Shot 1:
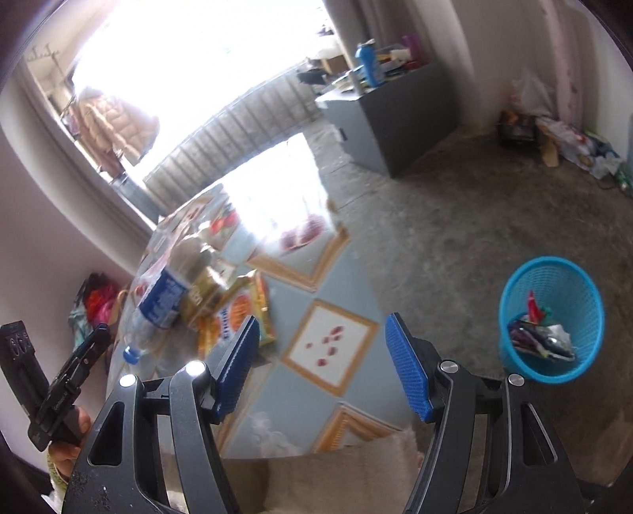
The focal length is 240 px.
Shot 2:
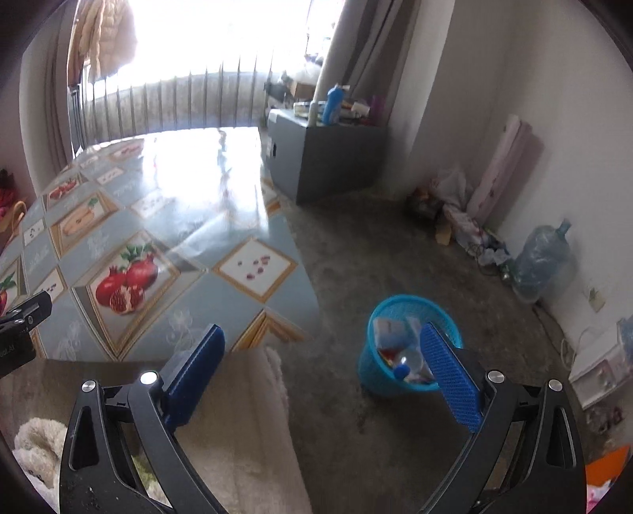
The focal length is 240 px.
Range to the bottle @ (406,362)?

Approximately 18.3in.

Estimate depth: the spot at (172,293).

Looks like 7.8in.

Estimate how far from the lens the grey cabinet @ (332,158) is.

I'd estimate 43.1in.

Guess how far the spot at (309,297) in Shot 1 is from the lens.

It's 8.8in away.

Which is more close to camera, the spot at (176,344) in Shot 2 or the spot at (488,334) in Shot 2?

Pretty sure it's the spot at (176,344) in Shot 2.

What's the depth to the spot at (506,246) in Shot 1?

About 23.0in from the camera.

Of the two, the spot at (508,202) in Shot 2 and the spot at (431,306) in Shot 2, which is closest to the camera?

I'd say the spot at (431,306) in Shot 2.

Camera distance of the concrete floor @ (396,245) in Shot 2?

Estimated at 41.9in.

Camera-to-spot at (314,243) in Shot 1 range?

Roughly 10.4in from the viewpoint.

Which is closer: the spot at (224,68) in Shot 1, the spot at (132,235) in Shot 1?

Going with the spot at (132,235) in Shot 1.

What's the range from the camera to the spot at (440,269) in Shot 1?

Somewhere near 26.2in.

